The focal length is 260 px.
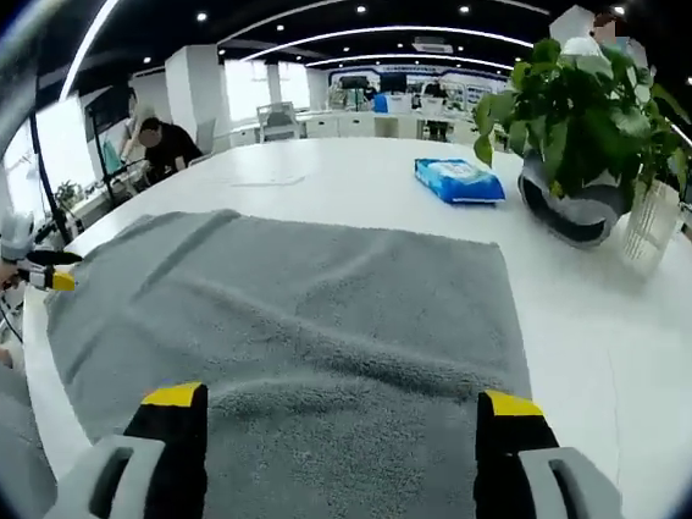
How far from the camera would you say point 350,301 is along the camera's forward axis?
20.7 cm

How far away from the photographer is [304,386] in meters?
0.14

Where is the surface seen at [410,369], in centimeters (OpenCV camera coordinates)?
(4.1, 6.8, 14.7)

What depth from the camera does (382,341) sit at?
0.17 metres

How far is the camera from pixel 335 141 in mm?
930

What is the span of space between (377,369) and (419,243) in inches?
6.29

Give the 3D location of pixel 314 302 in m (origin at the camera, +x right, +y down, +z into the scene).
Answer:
(-0.026, 0.035, 0.209)

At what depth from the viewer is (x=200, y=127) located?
196.3 cm

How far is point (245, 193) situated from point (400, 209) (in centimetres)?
30.7

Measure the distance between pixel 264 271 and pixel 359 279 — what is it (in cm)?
9.6

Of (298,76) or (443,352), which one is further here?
(298,76)

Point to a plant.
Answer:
(573, 116)

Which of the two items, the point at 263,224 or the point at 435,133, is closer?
the point at 263,224

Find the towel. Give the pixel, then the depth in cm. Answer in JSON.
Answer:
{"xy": [304, 313], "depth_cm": 19.8}

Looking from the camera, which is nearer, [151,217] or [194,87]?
[151,217]

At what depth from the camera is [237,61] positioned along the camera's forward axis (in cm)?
384.0

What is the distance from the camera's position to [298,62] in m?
5.38

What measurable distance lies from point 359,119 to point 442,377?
2750 mm

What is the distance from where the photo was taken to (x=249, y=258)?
0.27m
